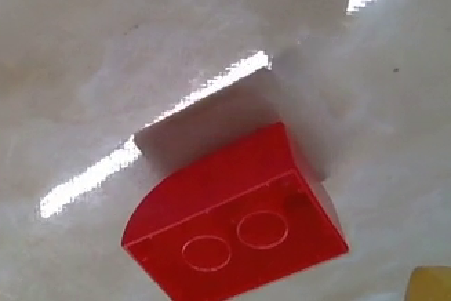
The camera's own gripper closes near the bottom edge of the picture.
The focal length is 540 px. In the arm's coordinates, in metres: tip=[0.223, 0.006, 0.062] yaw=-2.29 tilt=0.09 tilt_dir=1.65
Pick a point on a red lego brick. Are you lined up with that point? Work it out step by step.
Red lego brick: pixel (243, 217)
Going straight down, the gripper lands at: (171, 115)
Gap right in the image ≈ 0.017 m
Gap up in the image ≈ -0.015 m
Image right, in the arm's axes = (cos(yaw), sin(yaw)) = (cos(-2.29), sin(-2.29)) = (-0.659, -0.752)
Image up, in the arm's axes = (-sin(yaw), cos(yaw)) = (0.752, -0.659)
Move = gap right × image right + gap up × image up = 0.017 × (-0.659, -0.752) + (-0.015) × (0.752, -0.659) = (-0.022, -0.003) m
New position = tip + move = (0.223, 0.006) + (-0.022, -0.003) = (0.201, 0.003) m
Length of the move = √((-0.022)² + (-0.003)²) = 0.022 m
Lined up (within 0.02 m)? 0.022 ≥ 0.02, so no
